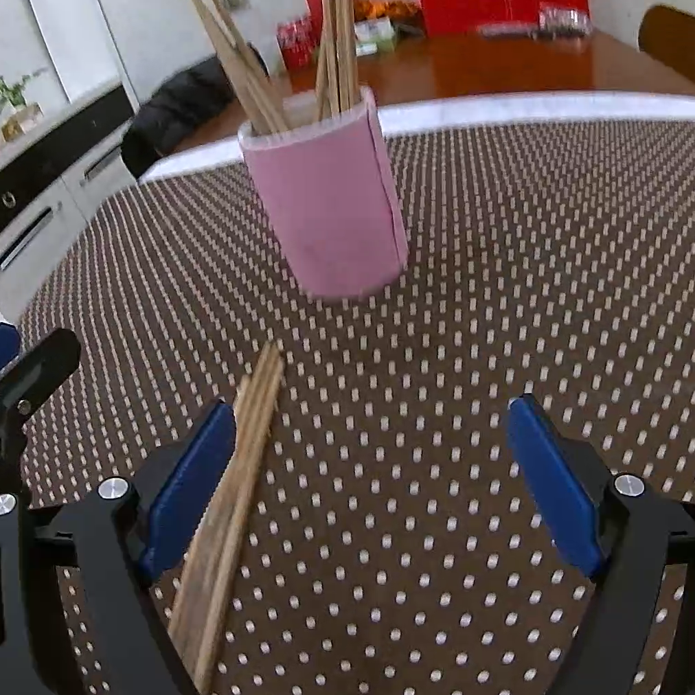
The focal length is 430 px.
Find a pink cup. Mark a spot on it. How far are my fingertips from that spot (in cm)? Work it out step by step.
Where the fingertips would meet: pixel (375, 406), depth ≈ 12.9 cm
Pink cup: pixel (325, 187), depth ≈ 21.4 cm
Forward = object depth - fingertip depth = 21.4 - 12.9 = 8.5 cm
Right of the fingertips ≈ -2.5 cm
Down from the fingertips ≈ -8.9 cm
Total distance = √(forward² + right² + down²) = √(8.5² + (-2.5)² + (-8.9)²) = 12.6 cm
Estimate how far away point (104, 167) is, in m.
1.18
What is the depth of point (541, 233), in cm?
26.4
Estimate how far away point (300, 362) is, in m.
0.23
